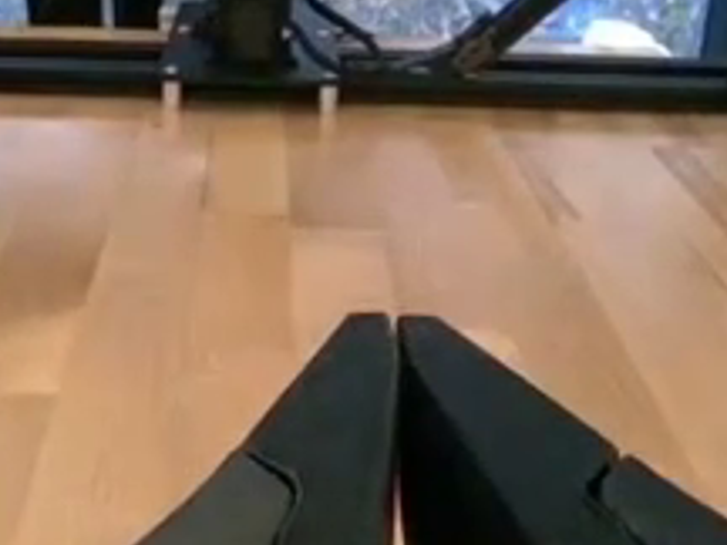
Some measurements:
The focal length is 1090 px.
The distance from the camera to pixel x=267, y=126 is 69.1 cm.
Between pixel x=439, y=378 and pixel x=526, y=341, the more distant from the lens is pixel x=526, y=341.
Depth-wise, pixel x=173, y=89 exceeds pixel x=570, y=378 by 27.2 cm.
